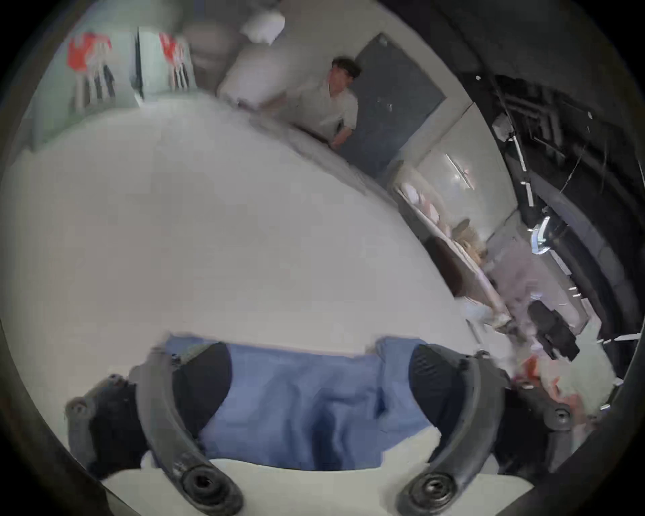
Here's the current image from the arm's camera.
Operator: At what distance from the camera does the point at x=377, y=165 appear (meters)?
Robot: 2.799 meters
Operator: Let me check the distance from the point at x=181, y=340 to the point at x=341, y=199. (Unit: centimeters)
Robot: 61.6 centimeters
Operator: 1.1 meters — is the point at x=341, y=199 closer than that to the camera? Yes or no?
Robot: Yes
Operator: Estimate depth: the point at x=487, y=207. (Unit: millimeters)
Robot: 3428 millimeters
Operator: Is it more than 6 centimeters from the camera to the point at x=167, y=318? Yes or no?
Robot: Yes
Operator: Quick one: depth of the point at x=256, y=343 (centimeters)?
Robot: 18.1 centimeters
